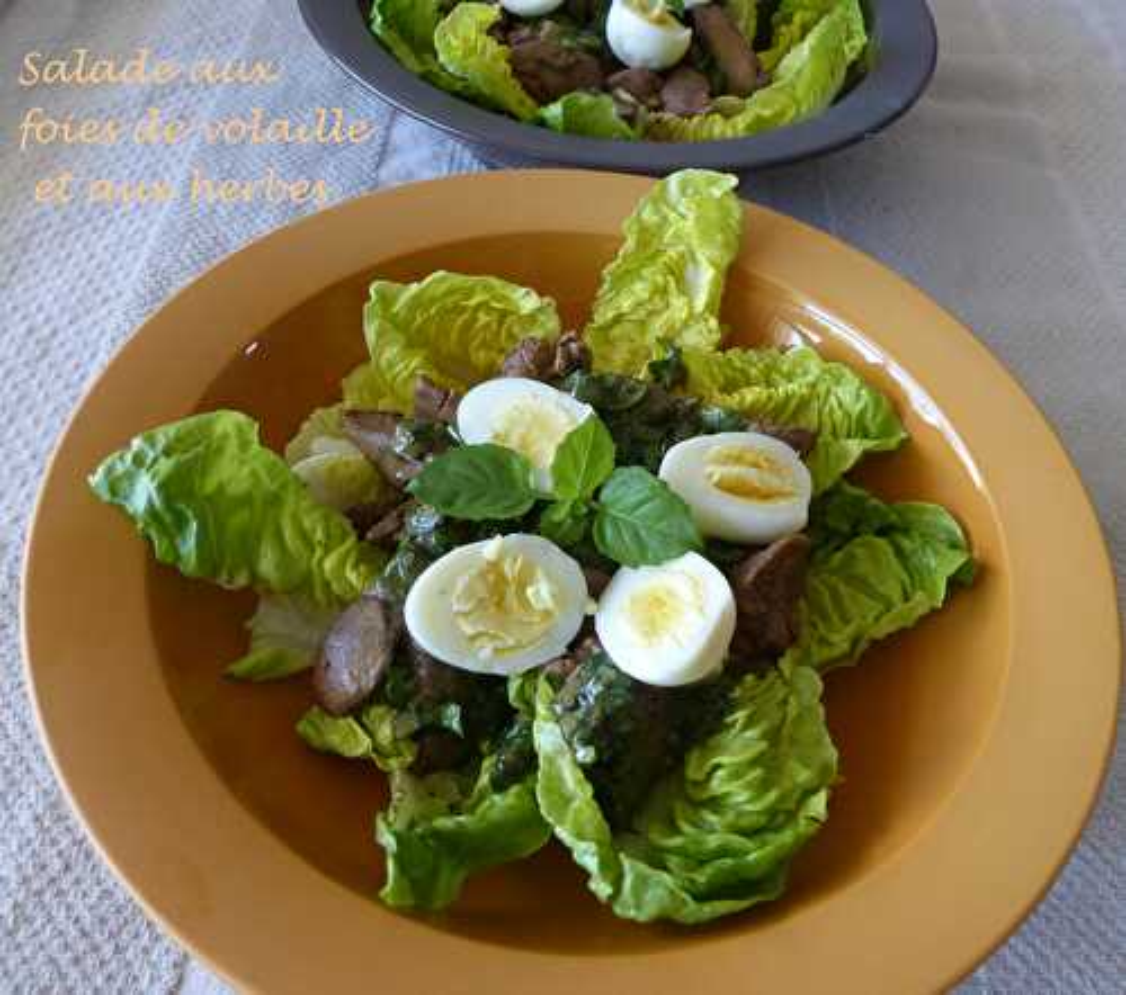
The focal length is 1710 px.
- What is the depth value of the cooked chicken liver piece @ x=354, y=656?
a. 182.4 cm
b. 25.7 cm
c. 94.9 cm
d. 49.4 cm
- d
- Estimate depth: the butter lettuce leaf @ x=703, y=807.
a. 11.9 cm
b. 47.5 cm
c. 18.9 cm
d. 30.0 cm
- b
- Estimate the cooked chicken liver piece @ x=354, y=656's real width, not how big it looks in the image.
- 2.0 cm.
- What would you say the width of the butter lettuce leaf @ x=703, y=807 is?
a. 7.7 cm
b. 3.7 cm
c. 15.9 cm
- a
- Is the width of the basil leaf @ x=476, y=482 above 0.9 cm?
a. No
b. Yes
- b
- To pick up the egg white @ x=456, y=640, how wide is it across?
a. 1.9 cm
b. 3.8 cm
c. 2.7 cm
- b
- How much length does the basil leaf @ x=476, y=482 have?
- 3.5 cm.
